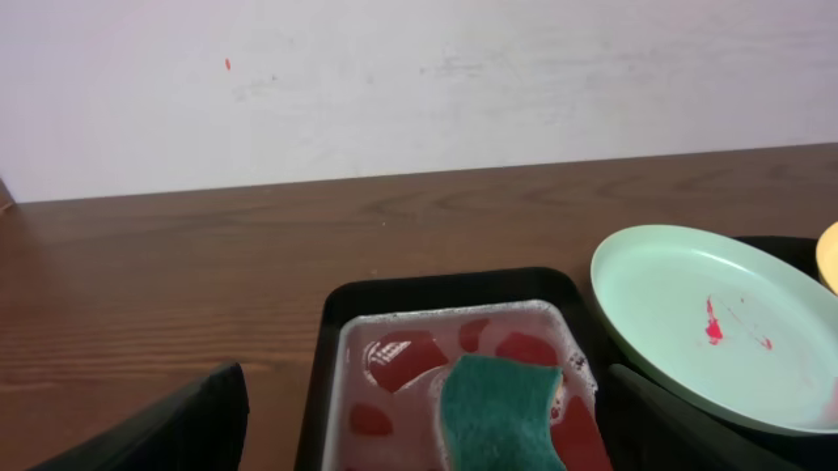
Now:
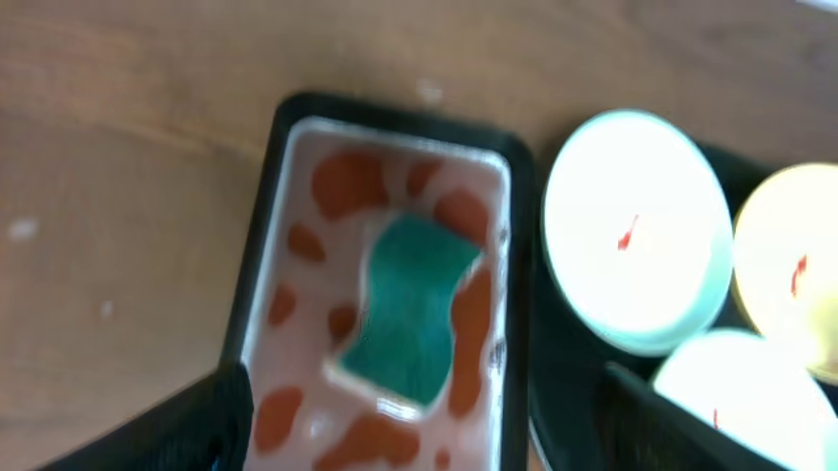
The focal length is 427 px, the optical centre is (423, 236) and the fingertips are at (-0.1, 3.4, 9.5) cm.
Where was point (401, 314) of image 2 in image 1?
[492, 452]
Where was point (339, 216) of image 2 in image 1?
[400, 385]
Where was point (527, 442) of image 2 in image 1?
out of view
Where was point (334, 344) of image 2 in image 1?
out of view
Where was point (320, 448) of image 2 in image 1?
out of view
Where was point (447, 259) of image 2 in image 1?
[523, 381]
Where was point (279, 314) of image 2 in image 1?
out of view
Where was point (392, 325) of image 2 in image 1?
[485, 466]
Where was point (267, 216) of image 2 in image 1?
[326, 403]
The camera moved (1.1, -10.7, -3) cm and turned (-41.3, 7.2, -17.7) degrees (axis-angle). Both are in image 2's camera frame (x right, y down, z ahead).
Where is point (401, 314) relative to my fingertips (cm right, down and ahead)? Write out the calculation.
Same point in image 1: (492, 452)
Lens distortion: small
Without the rotation = (492, 452) rotated by (41.3, -7.2, 17.7) degrees = (417, 131)
Shift in y = 131 - 314 = -183 px
Pixels from centre = 131 - 236 = -105 px
Depth = (focal length * move down - pixels from centre * move ahead) / shift = (427 * (-10.7) - (-105) * (-3)) / (-183) = (-4568.9 - 315) / (-183) = -4883.9 / (-183) = 26.7 cm
Right of the camera = (x - centre x) * depth / focal length = (401 - 423) * 26.7 / 427 = -1.4 cm
Down from the camera = (y - centre y) * depth / focal length = (314 - 236) * 26.7 / 427 = 4.9 cm
Offset = (right, down, depth) - fingertips = (-1.4, 4.9, 26.7) - (-0.1, 3.4, 9.5) = (-1.3, 1.5, 17.2) cm
Between the fingers? no
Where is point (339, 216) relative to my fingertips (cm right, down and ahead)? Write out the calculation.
Same point in image 1: (400, 385)
Lens distortion: small
Without the rotation = (400, 385) rotated by (41.3, -7.2, 17.7) degrees = (347, 43)
Shift in y = 43 - 216 = -173 px
Pixels from centre = 43 - 236 = -193 px
Depth = (focal length * move down - pixels from centre * move ahead) / shift = (427 * (-10.7) - (-193) * (-3)) / (-173) = (-4568.9 - 579) / (-173) = -5147.9 / (-173) = 29.8 cm
Right of the camera = (x - centre x) * depth / focal length = (339 - 423) * 29.8 / 427 = -5.9 cm
Down from the camera = (y - centre y) * depth / focal length = (216 - 236) * 29.8 / 427 = -1.4 cm
Offset = (right, down, depth) - fingertips = (-5.9, -1.4, 29.8) - (-0.1, 3.4, 9.5) = (-5.8, -4.8, 20.3) cm
Between the fingers? no
